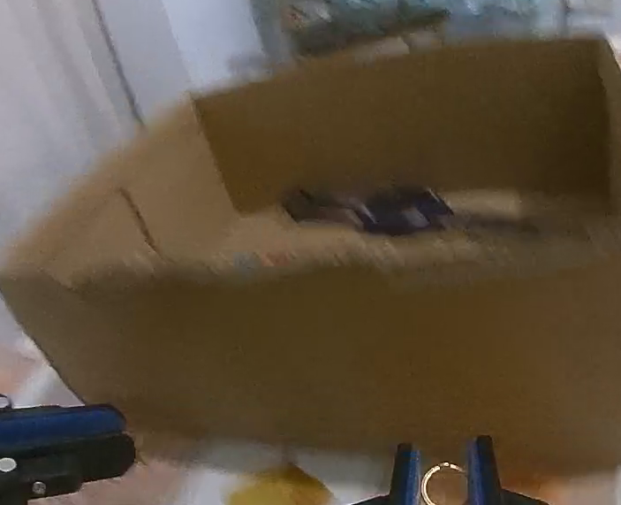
The open cardboard box near (358,345) from the spot at (244,323), distance? Tell me briefly.
Answer:
Approximately 4 cm.
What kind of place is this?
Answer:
It looks like an indoor space with pale, whitish surfaces in the background.
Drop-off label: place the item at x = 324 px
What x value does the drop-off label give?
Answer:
324 px
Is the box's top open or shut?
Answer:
The top is open.
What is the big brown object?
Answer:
It is a cardboard box.
